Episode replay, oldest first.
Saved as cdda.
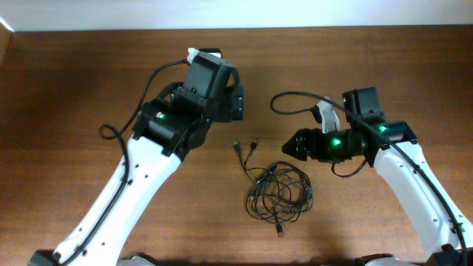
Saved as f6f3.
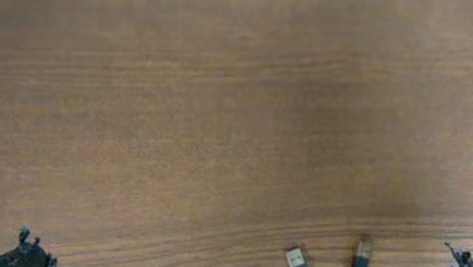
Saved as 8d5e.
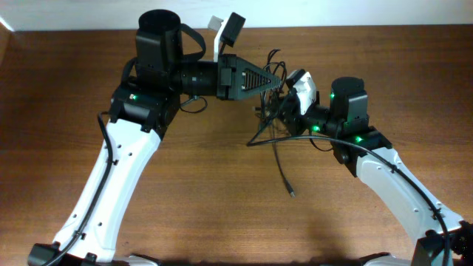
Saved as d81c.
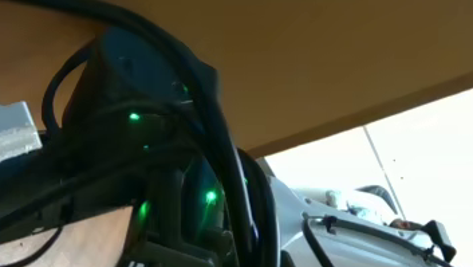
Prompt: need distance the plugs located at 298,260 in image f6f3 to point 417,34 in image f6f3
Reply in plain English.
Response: Looks like 0.243 m.

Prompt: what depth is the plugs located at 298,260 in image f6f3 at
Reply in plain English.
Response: Around 0.357 m.

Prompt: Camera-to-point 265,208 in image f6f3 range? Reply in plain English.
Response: I'd estimate 0.373 m.

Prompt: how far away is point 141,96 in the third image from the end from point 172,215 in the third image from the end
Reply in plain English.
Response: My estimate is 0.110 m.

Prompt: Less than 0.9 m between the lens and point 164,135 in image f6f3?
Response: Yes.

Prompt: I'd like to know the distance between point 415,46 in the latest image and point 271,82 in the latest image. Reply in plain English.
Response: I get 0.288 m.

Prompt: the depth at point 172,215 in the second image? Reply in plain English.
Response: The depth is 0.374 m.

